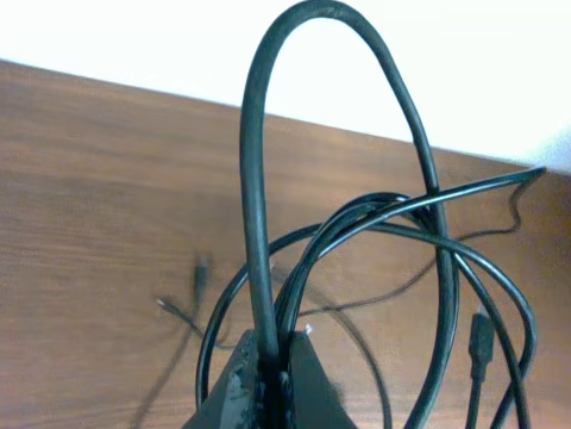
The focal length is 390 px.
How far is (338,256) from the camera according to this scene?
0.51m

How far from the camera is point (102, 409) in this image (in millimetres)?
353

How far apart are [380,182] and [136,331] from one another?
1.302ft

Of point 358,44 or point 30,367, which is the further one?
point 358,44

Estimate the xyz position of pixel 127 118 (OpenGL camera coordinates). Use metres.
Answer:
(-0.200, 0.122, -0.491)

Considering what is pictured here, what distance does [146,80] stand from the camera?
51.5 cm

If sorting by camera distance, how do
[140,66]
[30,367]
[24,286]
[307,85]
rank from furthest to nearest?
[307,85], [140,66], [24,286], [30,367]

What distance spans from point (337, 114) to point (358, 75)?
0.268 feet

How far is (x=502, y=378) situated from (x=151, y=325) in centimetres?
46.3

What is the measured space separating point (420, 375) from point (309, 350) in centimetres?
46.1

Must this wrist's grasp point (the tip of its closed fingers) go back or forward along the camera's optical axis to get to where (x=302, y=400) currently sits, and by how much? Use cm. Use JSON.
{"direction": "back", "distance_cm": 3.3}

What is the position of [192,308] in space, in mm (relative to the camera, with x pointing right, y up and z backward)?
(-101, -101, -419)

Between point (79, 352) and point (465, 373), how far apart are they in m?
0.46

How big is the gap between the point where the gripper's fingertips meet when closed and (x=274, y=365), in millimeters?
21

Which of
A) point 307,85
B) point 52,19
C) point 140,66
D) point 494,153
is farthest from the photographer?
point 494,153

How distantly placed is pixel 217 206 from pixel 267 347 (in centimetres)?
41.1

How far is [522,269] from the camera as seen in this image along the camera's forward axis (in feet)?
2.04

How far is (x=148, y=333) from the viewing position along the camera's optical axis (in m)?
0.39

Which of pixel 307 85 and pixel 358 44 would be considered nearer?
pixel 358 44

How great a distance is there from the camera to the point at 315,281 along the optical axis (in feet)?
1.59

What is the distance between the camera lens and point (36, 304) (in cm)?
37.0

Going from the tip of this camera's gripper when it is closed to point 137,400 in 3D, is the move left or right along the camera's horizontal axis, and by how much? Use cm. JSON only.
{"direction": "left", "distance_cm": 14.1}

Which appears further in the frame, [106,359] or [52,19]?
[52,19]

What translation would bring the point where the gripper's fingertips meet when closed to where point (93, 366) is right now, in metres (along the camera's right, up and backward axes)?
(-0.182, -0.110, -0.270)

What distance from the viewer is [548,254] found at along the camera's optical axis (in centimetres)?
66.3

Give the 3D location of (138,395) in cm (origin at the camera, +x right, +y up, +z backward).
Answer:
(-14.0, -17.2, -36.8)

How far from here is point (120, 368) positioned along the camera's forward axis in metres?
0.37
